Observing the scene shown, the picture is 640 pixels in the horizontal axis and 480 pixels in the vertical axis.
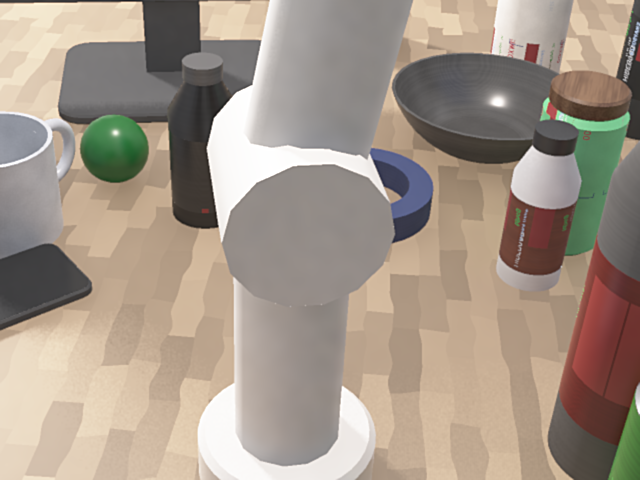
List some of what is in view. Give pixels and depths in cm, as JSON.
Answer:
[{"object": "mug", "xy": [31, 180], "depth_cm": 70.8}, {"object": "bottle", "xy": [194, 137], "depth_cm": 72.9}]

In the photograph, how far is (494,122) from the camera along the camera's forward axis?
3.079 feet

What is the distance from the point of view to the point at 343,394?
22.78 inches

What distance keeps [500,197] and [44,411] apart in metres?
0.422

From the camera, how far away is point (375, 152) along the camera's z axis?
0.840m

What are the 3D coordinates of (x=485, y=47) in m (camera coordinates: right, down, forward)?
(0.185, -0.216, 1.095)

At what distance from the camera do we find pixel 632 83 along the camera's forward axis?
35.67 inches

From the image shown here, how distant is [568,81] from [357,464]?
0.340 metres

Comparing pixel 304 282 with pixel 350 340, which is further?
pixel 350 340

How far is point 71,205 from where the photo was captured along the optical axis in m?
0.795

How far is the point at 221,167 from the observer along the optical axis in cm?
44.8

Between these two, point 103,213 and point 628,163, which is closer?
point 628,163

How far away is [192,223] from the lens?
77.5 centimetres

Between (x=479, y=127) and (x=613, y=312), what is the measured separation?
0.444m

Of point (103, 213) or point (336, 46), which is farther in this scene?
point (103, 213)

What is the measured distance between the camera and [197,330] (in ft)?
2.212

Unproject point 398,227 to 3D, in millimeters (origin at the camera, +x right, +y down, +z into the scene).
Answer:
(61, -10, 764)

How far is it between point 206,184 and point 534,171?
247 millimetres
